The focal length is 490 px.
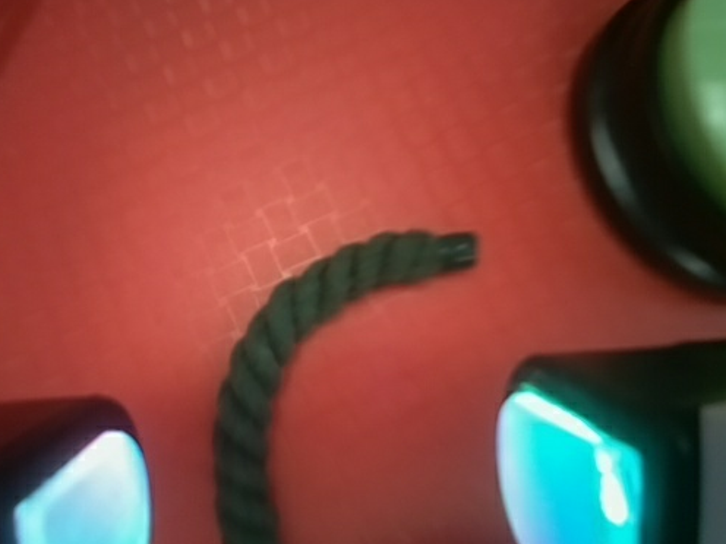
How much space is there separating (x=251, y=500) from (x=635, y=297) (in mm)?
112

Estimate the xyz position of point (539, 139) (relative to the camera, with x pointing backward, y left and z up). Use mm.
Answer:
(-133, -49, 36)

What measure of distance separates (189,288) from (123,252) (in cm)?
2.0

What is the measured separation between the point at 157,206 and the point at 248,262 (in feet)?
0.09

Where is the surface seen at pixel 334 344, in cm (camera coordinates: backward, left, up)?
(-12.2, 0.7, -1.8)

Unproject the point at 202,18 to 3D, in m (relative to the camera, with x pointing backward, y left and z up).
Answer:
(-0.130, 0.045, 0.072)

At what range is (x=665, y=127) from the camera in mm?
112

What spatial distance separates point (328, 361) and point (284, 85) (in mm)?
75

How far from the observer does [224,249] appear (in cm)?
12.4

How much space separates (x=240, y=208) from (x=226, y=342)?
3.5 centimetres

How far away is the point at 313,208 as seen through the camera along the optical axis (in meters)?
0.13

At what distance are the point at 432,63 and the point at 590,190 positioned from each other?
0.183ft

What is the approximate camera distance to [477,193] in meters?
0.13

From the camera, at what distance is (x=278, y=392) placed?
4.72 inches

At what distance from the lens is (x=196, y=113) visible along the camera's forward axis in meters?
0.13

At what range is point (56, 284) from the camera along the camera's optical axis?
4.69 inches

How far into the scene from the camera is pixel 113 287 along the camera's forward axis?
12.0cm

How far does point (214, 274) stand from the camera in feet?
0.40
